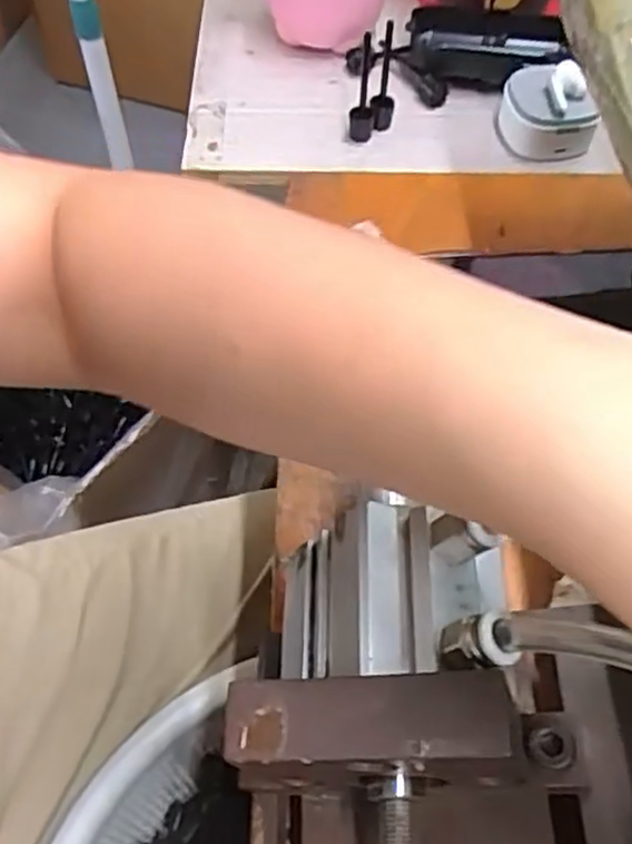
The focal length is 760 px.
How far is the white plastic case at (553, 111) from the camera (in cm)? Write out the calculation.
Endpoints: (547, 65), (547, 163)
Actual span ≈ 5.7 cm
Span in pixels = 163 - 65 = 98 px
Distance = focal length · actual span / span in pixels = 760 · 5.7 / 98 = 44.2 cm
